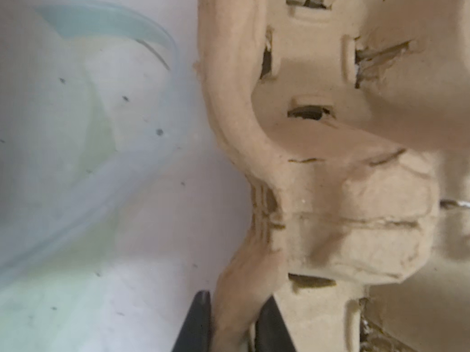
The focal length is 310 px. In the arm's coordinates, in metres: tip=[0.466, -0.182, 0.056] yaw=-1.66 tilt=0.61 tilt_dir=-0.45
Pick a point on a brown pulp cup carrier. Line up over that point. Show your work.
Brown pulp cup carrier: pixel (351, 86)
Where the gripper would land: (231, 312)
Offset right in the picture ≈ 0.058 m
Offset up in the picture ≈ 0.074 m
Picture right, in the arm's axes = (cos(yaw), sin(yaw)) = (cos(-1.66), sin(-1.66)) = (-0.089, -0.996)
Picture up, in the arm's axes = (-sin(yaw), cos(yaw)) = (0.996, -0.089)
Move = offset right * picture right + offset up * picture up = 0.058 * (-0.089, -0.996) + 0.074 * (0.996, -0.089) = (0.069, -0.064) m
New position = tip + move = (0.466, -0.182) + (0.069, -0.064) = (0.535, -0.246) m
Length of the move = sqrt(0.069^2 + (-0.064)^2) = 0.094 m
Lined up to begin with (within 0.02 m)? 0.094 >= 0.02, so no
